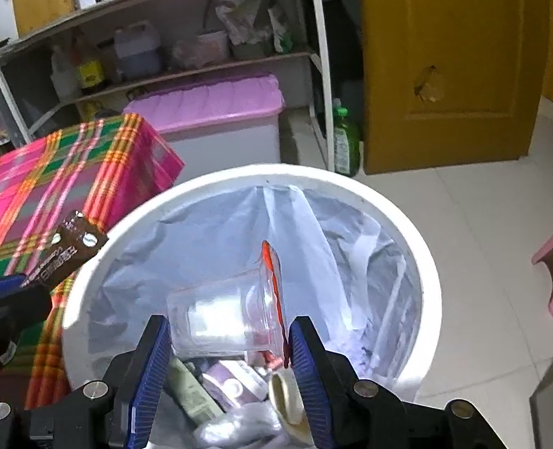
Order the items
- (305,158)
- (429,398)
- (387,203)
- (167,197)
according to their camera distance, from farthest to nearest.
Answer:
1. (305,158)
2. (429,398)
3. (167,197)
4. (387,203)

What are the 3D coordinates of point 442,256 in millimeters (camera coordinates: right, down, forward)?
(465, 80, 848)

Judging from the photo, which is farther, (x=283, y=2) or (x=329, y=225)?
(x=283, y=2)

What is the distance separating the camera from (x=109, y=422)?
2.42 inches

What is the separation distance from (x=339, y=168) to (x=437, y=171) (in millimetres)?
387

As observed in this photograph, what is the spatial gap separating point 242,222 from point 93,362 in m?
0.174

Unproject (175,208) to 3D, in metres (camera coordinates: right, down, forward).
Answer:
(-0.086, -0.014, 0.277)

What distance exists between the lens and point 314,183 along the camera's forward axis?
274 millimetres

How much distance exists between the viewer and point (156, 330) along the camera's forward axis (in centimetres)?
10.1

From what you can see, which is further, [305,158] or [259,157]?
[305,158]

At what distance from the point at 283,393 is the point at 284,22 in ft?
3.797

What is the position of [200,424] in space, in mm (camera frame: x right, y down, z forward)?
(-53, 152, 217)

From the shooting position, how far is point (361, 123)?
1096mm

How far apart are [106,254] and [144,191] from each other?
0.600ft

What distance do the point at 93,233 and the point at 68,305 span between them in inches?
3.16

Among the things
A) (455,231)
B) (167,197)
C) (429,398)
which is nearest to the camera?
(167,197)

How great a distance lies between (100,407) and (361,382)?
67 millimetres

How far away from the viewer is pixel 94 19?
0.944 metres

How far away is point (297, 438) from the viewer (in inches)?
5.93

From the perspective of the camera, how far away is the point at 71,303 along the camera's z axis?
19.1 cm

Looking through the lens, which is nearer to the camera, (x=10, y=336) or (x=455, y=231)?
(x=10, y=336)

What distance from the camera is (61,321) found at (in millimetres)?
191

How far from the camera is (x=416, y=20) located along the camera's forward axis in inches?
31.25
